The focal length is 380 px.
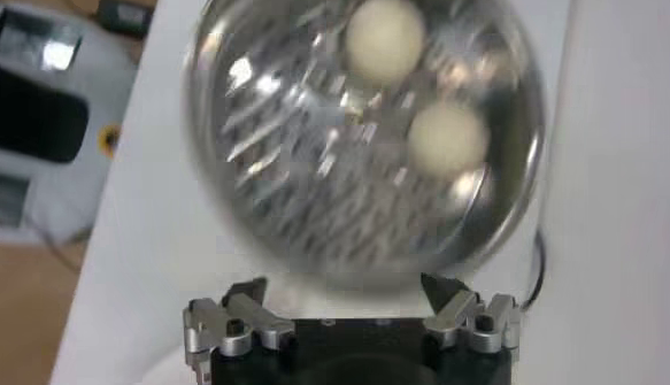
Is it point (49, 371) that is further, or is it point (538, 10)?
point (49, 371)

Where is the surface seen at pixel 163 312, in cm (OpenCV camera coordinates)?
(-20.2, 14.1, 44.5)

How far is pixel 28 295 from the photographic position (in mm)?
1113

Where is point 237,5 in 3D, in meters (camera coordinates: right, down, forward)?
(-0.092, -0.176, 0.356)

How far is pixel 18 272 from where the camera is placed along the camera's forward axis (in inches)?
43.71

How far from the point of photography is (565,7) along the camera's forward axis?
0.563m

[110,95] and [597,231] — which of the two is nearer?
[597,231]

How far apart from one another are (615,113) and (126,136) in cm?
65.4

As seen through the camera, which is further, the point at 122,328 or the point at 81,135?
the point at 81,135

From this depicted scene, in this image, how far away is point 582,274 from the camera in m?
0.501

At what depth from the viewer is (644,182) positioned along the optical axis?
0.489m

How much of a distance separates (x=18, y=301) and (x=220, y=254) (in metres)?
1.053

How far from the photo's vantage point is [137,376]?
17.07 inches

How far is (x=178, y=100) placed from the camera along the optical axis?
1.523 ft

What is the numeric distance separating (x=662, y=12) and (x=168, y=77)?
653 mm

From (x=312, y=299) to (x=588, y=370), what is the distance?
1.117ft

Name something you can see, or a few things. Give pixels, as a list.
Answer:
- steamer (367, 139)

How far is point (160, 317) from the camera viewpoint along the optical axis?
0.443 metres
